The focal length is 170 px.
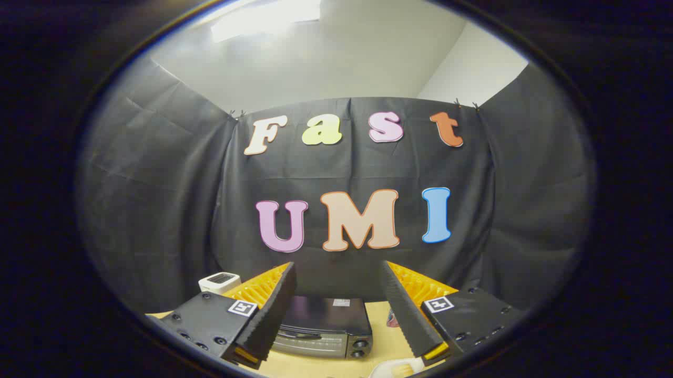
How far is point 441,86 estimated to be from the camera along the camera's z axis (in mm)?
1014

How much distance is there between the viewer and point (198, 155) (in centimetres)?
74.5

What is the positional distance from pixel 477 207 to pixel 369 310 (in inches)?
30.99

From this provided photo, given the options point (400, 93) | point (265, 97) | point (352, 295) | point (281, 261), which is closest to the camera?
point (352, 295)

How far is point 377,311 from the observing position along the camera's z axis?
59.4 centimetres

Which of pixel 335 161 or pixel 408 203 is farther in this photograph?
pixel 335 161

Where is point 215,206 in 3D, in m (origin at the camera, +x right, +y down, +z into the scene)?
(-0.779, 0.077, 0.869)

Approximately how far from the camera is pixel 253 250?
2.612 ft

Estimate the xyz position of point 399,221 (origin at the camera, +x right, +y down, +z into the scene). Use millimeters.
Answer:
(264, 131, 735)

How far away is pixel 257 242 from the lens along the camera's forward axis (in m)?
0.80

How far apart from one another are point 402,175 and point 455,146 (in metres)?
0.40

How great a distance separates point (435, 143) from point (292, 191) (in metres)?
0.81

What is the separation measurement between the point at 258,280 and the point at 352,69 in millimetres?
1731

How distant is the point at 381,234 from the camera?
0.73 metres

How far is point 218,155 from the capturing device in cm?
91.2

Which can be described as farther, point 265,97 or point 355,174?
point 265,97

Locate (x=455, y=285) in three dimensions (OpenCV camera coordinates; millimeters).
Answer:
(620, 560, 648)

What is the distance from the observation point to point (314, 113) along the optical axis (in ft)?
3.08

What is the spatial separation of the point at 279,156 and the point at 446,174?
895 millimetres

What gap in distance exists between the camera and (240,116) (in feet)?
3.48

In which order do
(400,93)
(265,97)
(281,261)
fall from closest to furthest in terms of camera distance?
1. (281,261)
2. (265,97)
3. (400,93)

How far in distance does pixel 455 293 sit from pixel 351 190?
0.73m

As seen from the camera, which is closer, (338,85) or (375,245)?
(375,245)
